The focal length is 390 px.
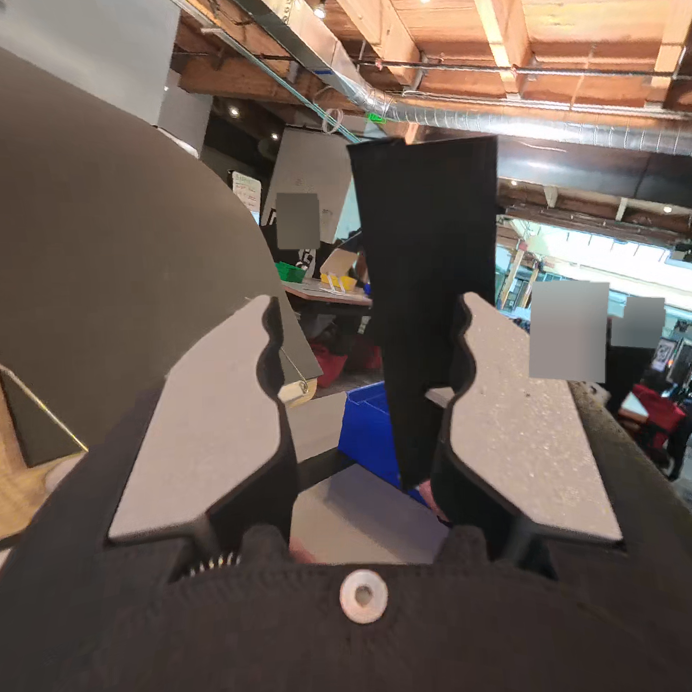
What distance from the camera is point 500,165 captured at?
4.223m

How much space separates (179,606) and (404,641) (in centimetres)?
2.8

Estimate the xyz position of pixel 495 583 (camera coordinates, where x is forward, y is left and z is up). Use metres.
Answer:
(0.051, -0.020, -0.031)

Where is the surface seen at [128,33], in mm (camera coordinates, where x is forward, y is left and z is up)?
(3671, 2063, 3009)

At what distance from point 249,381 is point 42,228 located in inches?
9.26

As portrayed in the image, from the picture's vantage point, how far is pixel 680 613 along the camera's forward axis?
0.165 feet

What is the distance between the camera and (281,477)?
0.073 meters

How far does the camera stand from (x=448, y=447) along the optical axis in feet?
0.240

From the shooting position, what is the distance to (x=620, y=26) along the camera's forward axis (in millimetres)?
2918

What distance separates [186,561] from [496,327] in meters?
0.087

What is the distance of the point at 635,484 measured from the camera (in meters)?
0.065

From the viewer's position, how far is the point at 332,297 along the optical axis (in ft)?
8.766

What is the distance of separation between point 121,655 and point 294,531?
434mm

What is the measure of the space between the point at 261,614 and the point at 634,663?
4.3 centimetres

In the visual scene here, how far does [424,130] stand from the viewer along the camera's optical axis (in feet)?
15.507

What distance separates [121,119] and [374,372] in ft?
11.658

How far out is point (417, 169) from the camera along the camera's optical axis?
0.520 ft

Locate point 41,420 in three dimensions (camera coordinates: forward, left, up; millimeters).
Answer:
(199, 147, -35)
